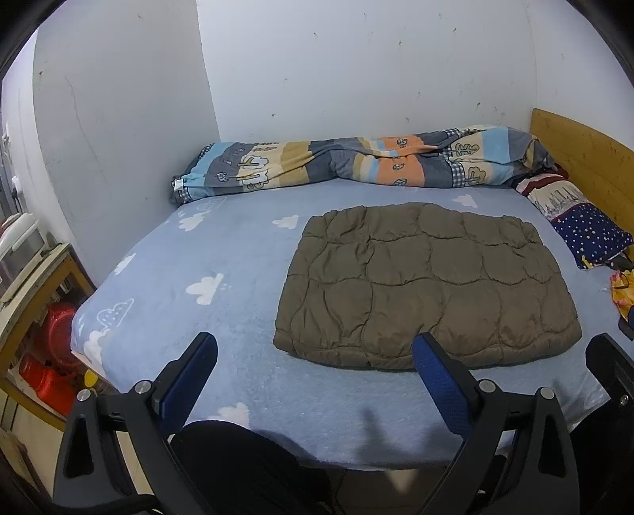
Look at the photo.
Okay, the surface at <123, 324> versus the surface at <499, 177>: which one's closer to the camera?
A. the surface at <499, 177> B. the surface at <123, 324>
B
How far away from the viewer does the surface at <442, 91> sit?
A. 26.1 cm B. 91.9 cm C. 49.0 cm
B
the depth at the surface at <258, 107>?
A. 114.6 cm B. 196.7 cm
A
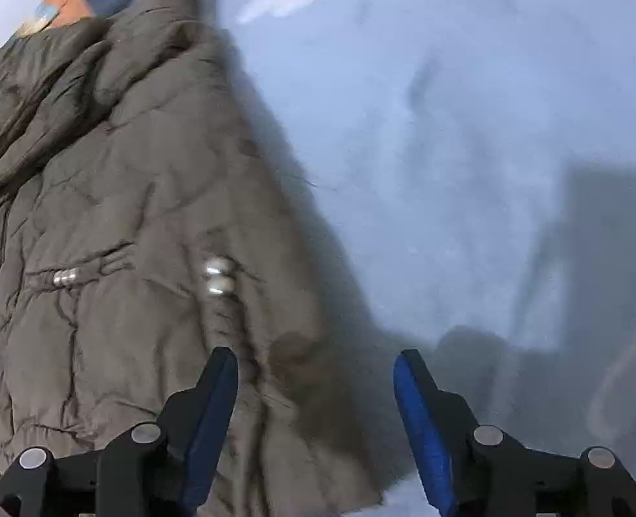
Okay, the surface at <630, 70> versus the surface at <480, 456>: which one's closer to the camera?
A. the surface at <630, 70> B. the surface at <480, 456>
B
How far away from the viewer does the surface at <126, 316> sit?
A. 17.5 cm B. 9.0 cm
A
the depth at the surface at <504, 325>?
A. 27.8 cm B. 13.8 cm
B
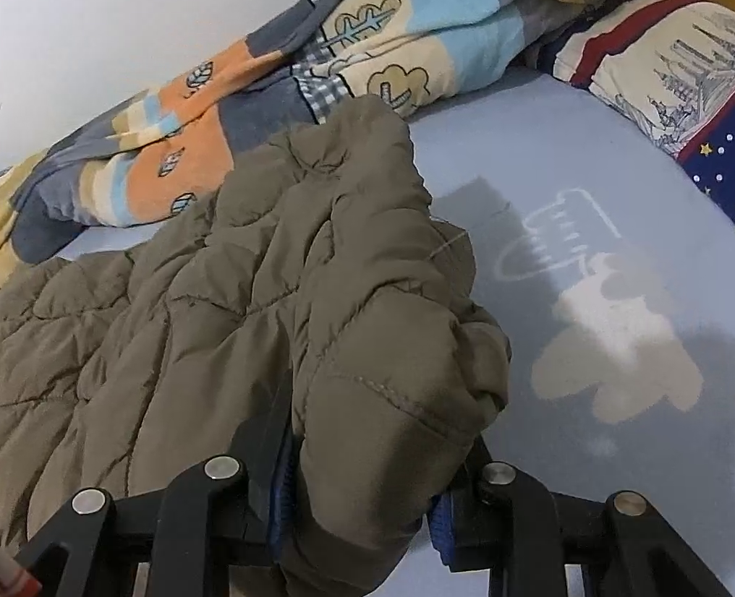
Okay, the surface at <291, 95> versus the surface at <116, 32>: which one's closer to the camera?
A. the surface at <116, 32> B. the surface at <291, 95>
B
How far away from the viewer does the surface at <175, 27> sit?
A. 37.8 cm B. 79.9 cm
B
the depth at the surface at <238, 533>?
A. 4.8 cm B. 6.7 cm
B
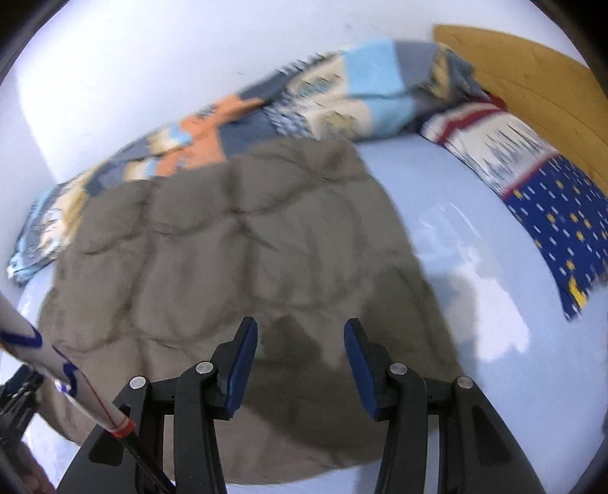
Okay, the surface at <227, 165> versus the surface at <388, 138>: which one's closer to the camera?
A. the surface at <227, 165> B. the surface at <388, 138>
A
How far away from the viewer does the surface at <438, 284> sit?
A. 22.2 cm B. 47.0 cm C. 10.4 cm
A
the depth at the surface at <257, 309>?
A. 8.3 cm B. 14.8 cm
B
